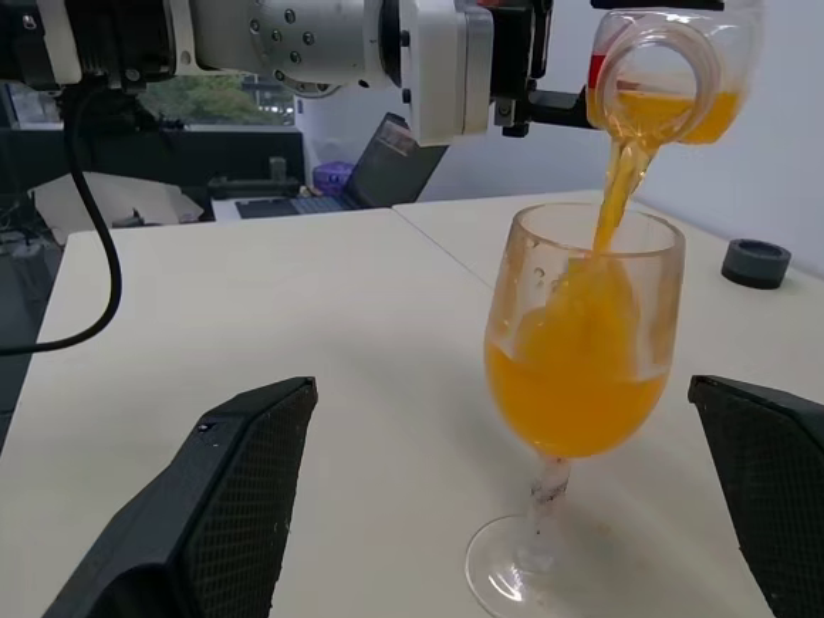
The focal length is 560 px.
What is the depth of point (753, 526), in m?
0.083
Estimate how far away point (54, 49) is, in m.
0.246
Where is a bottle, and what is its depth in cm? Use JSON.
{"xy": [645, 85], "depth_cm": 19.8}
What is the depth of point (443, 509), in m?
0.303
